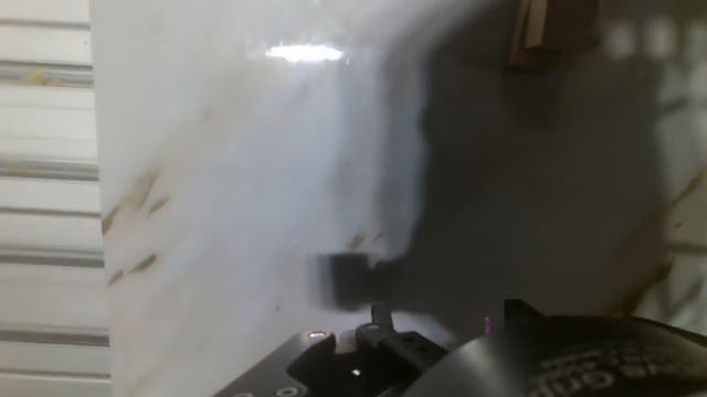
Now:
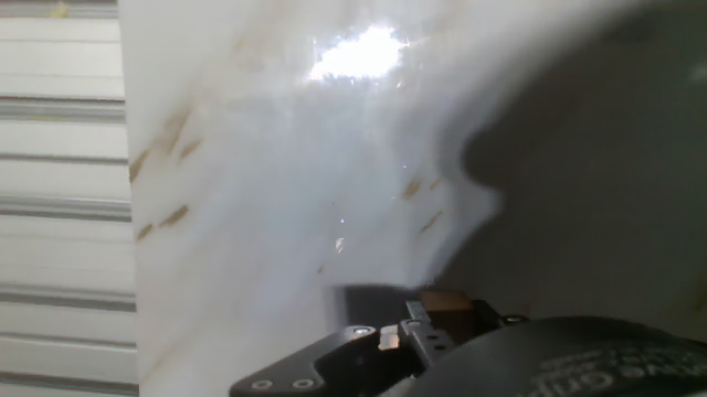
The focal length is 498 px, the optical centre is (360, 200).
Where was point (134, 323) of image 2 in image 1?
[108, 357]
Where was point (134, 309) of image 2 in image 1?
[107, 344]
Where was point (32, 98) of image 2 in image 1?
[9, 157]
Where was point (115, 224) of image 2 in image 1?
[88, 269]
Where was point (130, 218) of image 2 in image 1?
[103, 265]
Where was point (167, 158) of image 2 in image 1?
[137, 213]
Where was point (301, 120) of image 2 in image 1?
[260, 183]
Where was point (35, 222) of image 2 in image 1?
[13, 267]
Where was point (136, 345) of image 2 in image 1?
[110, 376]
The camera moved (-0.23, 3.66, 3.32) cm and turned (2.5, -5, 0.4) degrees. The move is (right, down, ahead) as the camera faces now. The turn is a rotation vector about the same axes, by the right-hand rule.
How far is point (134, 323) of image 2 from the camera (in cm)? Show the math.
Match in image 1: (108, 357)
Lens distortion: small
With the camera's turn undone = (108, 357) rotated by (-2.5, 5, -0.4) degrees = (158, 376)
Parallax in y = 376 − 323 = 53 px
Pixels from centre = 376 − 200 = 176 px
Depth = (focal length × move down − pixels from centre × move ahead) ÷ parallax = (498 × 3.66 − 176 × 3.32) ÷ 53 = (1822.68 − 584.32) ÷ 53 = 1238.36 ÷ 53 = 23.4 cm
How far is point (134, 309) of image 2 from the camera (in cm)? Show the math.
Match in image 1: (107, 344)
Lens distortion: small
With the camera's turn undone = (107, 344) rotated by (-2.5, 5, -0.4) degrees = (158, 363)
Parallax in y = 363 − 309 = 54 px
Pixels from centre = 363 − 200 = 163 px
Depth = (focal length × move down − pixels from centre × move ahead) ÷ parallax = (498 × 3.66 − 163 × 3.32) ÷ 54 = (1822.68 − 541.16) ÷ 54 = 1281.52 ÷ 54 = 23.7 cm
